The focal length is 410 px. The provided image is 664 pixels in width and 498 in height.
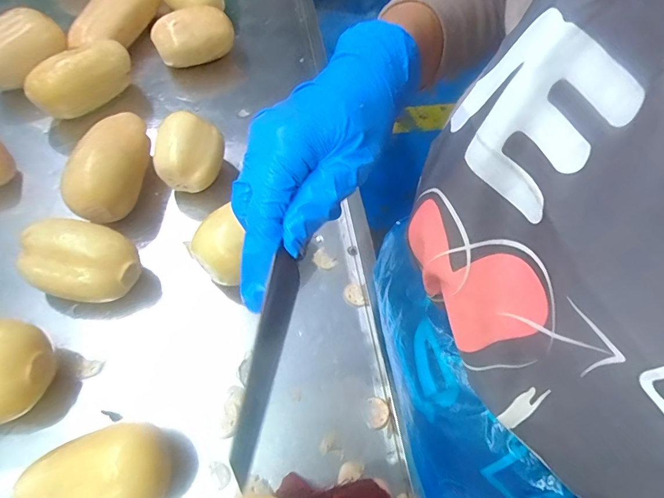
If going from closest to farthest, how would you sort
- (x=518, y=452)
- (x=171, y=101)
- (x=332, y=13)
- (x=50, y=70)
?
(x=518, y=452) → (x=50, y=70) → (x=171, y=101) → (x=332, y=13)

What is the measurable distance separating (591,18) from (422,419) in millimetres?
268

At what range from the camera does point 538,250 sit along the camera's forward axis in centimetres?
18.0

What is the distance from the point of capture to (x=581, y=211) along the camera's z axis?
16.0 centimetres

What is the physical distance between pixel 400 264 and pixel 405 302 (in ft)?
0.140

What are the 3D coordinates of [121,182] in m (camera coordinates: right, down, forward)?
(-0.221, -0.070, 0.431)

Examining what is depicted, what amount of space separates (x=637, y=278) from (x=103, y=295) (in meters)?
0.407

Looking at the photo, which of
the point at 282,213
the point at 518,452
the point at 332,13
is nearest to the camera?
the point at 282,213

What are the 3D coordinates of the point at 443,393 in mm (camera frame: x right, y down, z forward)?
(79, 103, 293)

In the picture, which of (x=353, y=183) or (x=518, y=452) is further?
(x=518, y=452)

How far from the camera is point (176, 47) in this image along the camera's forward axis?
549mm

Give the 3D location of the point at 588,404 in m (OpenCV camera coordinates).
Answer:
(0.106, 0.064, 0.170)

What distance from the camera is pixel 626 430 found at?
158 mm

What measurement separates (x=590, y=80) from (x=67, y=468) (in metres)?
0.388

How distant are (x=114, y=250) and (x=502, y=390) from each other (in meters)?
0.349

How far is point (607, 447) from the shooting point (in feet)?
0.545

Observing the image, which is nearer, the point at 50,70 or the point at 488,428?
the point at 488,428

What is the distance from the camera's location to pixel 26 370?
33.1 cm

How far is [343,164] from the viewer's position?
0.219 metres

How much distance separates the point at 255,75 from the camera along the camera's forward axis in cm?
61.1

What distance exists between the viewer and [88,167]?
1.329ft

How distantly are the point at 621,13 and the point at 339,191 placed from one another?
0.444 ft

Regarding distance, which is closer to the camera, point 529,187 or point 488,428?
point 529,187
